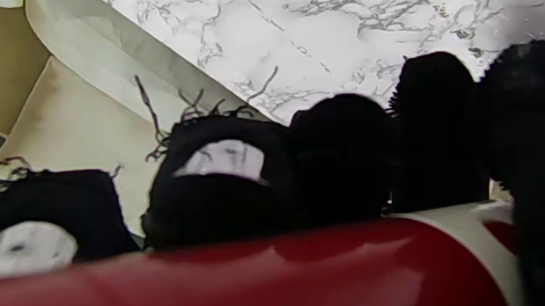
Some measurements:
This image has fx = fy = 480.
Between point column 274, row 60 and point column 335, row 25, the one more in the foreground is point column 335, row 25.
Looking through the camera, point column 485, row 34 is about 0.34 m away.
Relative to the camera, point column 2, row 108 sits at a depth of 0.53 m.
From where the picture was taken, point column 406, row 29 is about 0.36 m away.
